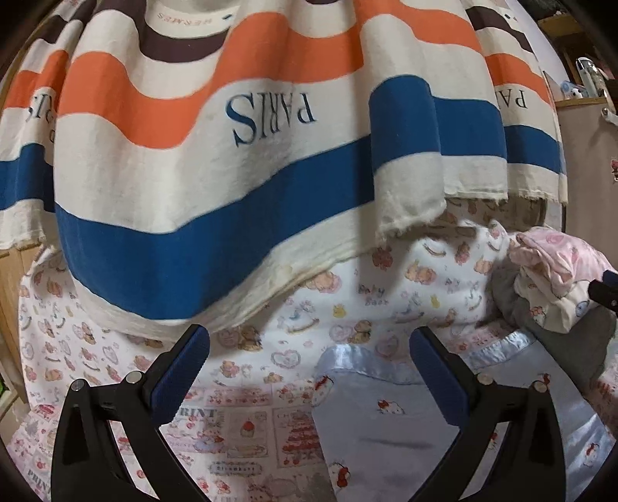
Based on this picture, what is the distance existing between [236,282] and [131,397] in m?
0.13

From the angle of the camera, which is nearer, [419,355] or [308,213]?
[419,355]

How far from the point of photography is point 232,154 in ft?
0.42

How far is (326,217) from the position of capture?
0.23m

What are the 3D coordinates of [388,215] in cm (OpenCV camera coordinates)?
(5.7, -3.0, 15.8)

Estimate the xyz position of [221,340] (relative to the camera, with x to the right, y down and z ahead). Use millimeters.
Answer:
(-101, 96, 252)

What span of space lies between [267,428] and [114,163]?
259 millimetres

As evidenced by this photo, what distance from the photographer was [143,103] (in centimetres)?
14.5

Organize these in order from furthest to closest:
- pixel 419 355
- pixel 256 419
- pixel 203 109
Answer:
1. pixel 256 419
2. pixel 203 109
3. pixel 419 355

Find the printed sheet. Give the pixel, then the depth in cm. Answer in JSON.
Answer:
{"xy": [240, 421], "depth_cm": 18.3}

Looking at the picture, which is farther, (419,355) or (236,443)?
(236,443)

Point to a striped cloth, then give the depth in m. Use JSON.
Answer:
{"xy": [216, 162], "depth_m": 0.128}

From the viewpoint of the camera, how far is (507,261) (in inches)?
11.05

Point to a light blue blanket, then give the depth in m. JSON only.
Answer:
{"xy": [386, 425], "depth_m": 0.143}

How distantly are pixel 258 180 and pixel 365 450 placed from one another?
0.21 m

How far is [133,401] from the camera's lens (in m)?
0.05

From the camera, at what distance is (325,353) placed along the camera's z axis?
0.23 metres

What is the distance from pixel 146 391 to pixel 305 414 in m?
0.18

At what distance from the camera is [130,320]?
14.4 centimetres

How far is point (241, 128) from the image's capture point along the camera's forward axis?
0.13 metres
